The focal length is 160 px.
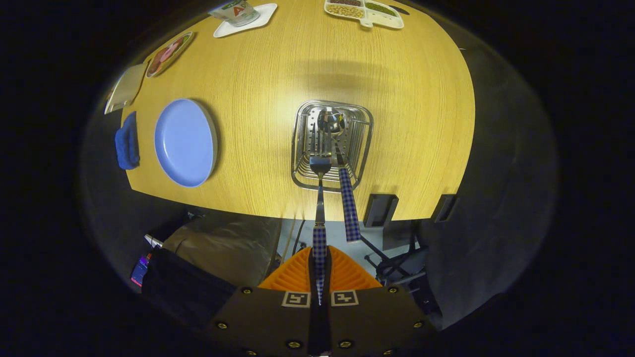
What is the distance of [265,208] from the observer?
324 millimetres

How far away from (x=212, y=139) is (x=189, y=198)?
0.229 m

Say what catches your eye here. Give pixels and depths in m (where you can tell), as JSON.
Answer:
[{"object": "fork", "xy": [320, 199]}, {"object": "tabletop", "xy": [347, 64], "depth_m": 0.184}, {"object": "holder", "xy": [332, 146]}]

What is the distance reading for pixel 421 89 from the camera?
192 millimetres

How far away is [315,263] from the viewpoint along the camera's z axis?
0.115 m

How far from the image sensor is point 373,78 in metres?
0.194

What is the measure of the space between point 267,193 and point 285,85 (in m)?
0.229

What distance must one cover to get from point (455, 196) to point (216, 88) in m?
0.570

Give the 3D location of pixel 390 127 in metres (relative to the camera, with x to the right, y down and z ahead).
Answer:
(0.113, -0.109, 0.234)

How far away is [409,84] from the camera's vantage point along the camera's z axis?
191 mm

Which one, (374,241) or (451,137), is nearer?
(451,137)

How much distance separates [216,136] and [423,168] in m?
0.388

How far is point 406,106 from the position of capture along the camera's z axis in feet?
0.700

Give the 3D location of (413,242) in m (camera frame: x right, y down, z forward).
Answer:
(0.741, 0.532, 1.080)

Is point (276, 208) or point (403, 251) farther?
point (403, 251)

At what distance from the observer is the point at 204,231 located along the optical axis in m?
0.372

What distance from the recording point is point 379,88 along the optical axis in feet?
0.664
